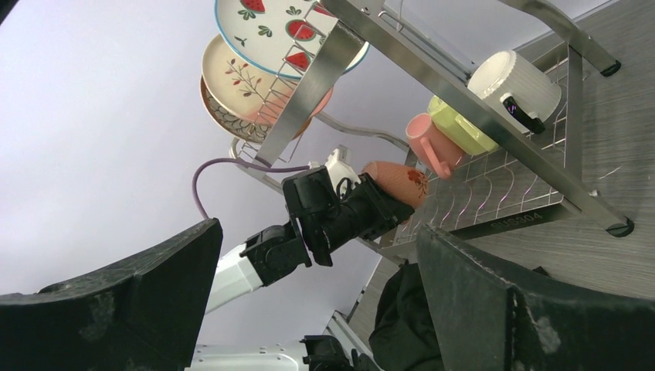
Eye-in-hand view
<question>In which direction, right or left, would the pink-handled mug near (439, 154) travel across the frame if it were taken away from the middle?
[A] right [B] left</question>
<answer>[A] right</answer>
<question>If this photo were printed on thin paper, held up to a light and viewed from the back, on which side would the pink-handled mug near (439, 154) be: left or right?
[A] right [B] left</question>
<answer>[B] left</answer>
